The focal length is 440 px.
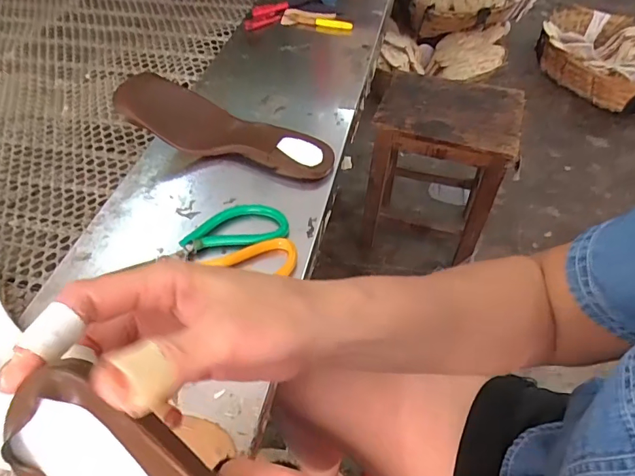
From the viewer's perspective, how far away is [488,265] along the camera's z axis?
0.314 meters

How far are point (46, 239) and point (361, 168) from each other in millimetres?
1146

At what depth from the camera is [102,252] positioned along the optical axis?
1.416 feet

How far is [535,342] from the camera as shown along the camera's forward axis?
305 mm

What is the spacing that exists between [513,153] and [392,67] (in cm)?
94.6

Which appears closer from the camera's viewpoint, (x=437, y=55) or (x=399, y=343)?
(x=399, y=343)

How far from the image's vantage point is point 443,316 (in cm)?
26.7

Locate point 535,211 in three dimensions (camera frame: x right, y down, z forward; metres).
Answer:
(0.719, -0.087, 1.448)

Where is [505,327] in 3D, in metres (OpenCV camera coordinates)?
(0.124, 0.059, 0.290)

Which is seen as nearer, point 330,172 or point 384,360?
point 384,360

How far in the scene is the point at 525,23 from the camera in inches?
66.14

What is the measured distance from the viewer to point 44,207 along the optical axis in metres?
0.505

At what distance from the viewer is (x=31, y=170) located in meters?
0.542

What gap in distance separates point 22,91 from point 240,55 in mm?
325

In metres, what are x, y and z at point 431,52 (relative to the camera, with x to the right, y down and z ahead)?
(0.457, -0.743, 1.759)

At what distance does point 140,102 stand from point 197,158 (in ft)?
0.276

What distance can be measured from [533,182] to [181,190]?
1352 mm

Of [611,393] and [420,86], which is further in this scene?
[420,86]

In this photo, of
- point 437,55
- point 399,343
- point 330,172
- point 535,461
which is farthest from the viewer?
point 437,55

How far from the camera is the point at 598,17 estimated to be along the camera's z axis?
1.831 m

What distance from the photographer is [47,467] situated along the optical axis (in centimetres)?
16.0

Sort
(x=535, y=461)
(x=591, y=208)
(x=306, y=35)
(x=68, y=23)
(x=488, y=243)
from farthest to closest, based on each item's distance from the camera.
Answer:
1. (x=591, y=208)
2. (x=488, y=243)
3. (x=68, y=23)
4. (x=306, y=35)
5. (x=535, y=461)

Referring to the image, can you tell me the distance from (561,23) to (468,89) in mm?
1023
